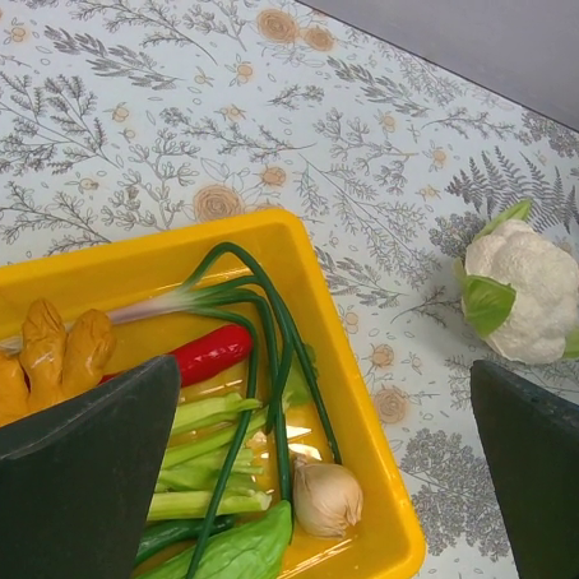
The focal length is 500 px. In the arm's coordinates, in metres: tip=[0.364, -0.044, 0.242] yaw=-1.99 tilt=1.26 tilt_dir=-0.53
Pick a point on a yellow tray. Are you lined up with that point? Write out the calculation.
Yellow tray: at (328, 577)
Going straight down, the gripper lands at: (226, 440)
Error right in the picture ~ 0.066 m
Error up in the picture ~ -0.080 m
Picture right, in the arm's axes = (cos(yaw), sin(yaw)) = (cos(-1.99), sin(-1.99)) = (-0.407, -0.913)
Picture up, in the arm's axes = (-sin(yaw), cos(yaw)) = (0.913, -0.407)
Move = error right * picture right + error up * picture up = 0.066 * (-0.407, -0.913) + (-0.080) * (0.913, -0.407) = (-0.100, -0.028) m
New position = tip + move = (0.364, -0.044) + (-0.100, -0.028) = (0.264, -0.072) m
Distance to move = sqrt((-0.100)**2 + (-0.028)**2) = 0.104 m
Lined up (within 0.02 m)? 0.104 >= 0.02, so no
